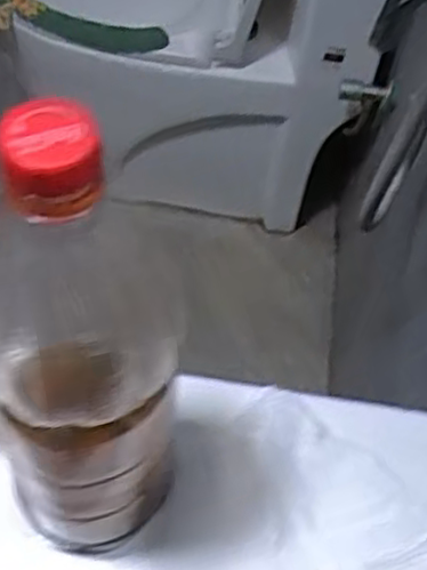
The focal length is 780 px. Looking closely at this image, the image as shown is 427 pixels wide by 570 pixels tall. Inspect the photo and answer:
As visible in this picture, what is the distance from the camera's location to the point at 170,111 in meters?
1.357

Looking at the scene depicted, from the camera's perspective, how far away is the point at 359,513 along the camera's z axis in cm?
44.5

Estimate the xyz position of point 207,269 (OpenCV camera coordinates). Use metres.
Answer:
(-0.014, -0.035, 1.652)

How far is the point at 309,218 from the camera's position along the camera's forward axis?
1.614m

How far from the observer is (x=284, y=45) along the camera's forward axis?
1.281m

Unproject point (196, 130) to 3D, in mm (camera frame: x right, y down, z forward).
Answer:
(-30, -279, 1404)

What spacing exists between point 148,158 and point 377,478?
1095 millimetres

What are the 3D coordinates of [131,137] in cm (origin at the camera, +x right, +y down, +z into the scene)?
(-15.0, -27.0, 142.2)

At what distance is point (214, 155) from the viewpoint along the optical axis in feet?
4.801

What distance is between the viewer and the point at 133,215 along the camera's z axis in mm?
1599

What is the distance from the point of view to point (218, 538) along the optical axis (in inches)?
17.51

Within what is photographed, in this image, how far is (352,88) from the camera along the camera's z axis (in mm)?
1223

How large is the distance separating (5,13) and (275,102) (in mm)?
487

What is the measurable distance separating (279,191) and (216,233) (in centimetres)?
16.3

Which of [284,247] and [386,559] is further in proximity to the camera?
[284,247]

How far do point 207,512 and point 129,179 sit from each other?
1146 millimetres

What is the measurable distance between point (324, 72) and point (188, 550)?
975mm

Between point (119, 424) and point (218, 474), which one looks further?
point (218, 474)

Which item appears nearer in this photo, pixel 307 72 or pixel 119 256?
pixel 307 72

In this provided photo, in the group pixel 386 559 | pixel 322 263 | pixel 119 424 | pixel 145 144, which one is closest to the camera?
pixel 119 424

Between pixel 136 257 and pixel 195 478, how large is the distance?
1.210 m

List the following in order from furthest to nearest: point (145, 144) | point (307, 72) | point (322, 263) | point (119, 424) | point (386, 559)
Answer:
point (322, 263) → point (145, 144) → point (307, 72) → point (386, 559) → point (119, 424)

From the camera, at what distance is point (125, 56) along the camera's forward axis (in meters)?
1.252
